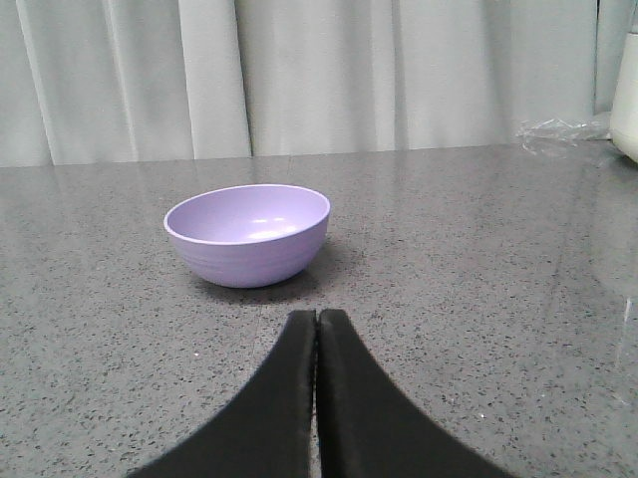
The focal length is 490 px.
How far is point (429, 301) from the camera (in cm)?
36.7
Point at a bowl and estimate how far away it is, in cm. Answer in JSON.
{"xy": [235, 249], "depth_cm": 34.4}
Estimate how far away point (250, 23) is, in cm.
76.5
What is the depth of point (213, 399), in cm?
28.2
